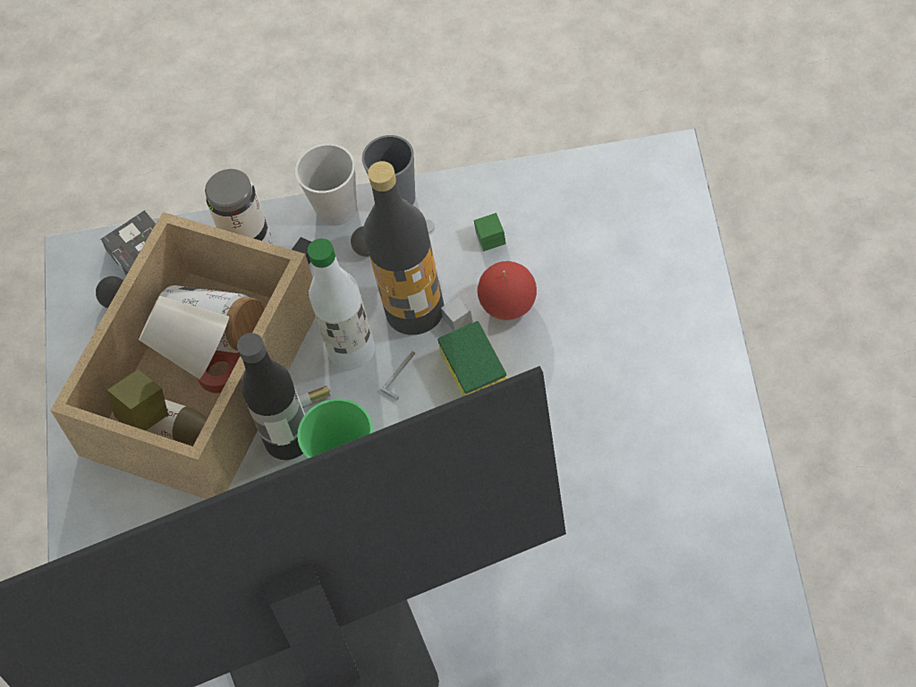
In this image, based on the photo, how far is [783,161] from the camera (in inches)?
141.37

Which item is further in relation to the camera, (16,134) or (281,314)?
(16,134)

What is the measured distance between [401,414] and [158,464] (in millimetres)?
302

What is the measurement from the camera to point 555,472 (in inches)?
77.83

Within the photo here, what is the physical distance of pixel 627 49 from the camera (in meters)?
3.767

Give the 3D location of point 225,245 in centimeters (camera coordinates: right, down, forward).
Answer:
(-29.0, -12.2, 235.6)

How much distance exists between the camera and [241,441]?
7.540 feet

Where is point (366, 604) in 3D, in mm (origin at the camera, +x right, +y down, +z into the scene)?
(-100, 285, 2062)

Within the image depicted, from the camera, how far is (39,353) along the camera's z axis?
355.4 cm

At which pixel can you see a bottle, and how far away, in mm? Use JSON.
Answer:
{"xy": [270, 399], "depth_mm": 2190}

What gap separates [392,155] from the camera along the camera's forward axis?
245.6cm

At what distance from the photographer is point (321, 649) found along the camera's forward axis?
80.67 inches

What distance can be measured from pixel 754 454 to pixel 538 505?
1.153 feet

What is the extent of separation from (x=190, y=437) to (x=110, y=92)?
67.51 inches

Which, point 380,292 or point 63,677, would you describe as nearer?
point 63,677

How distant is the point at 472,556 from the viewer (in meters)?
2.067

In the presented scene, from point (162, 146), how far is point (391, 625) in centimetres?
182.3

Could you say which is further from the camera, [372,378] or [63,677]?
[372,378]

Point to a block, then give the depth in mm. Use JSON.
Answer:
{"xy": [489, 232], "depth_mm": 2414}
